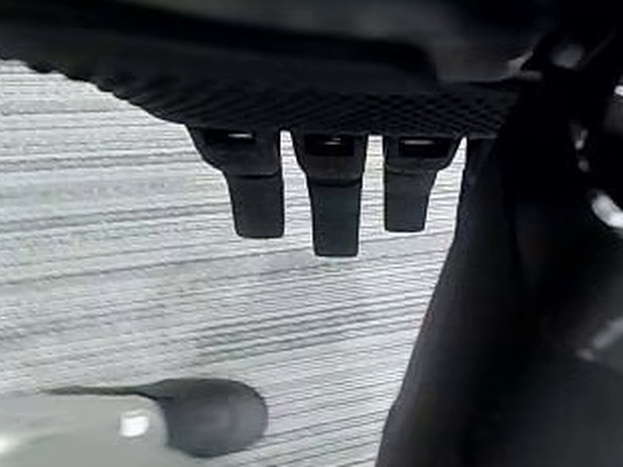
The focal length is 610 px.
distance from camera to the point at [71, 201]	21.9 inches
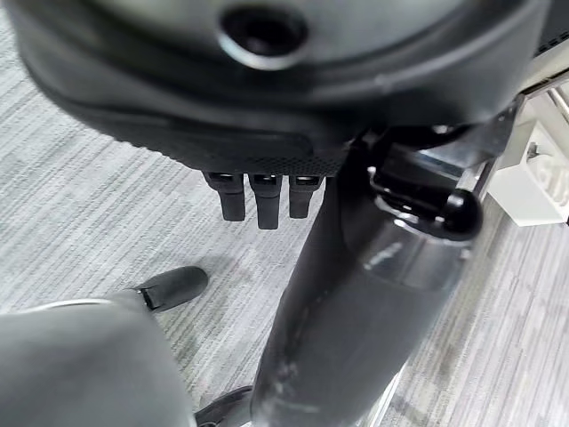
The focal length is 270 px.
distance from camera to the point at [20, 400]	5.2 inches
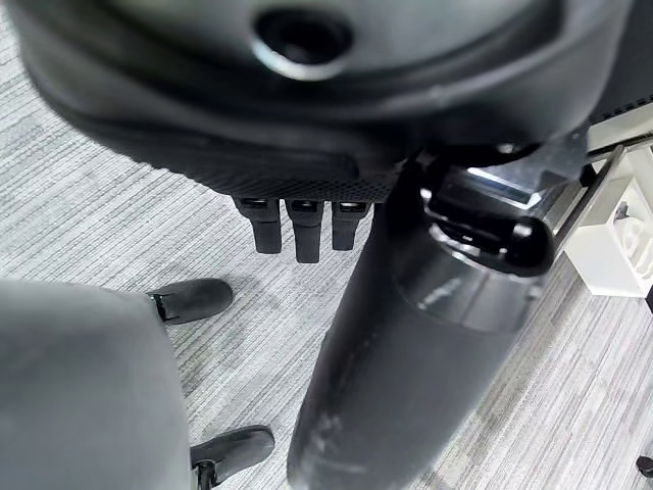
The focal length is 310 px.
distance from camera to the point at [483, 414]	30.5 inches
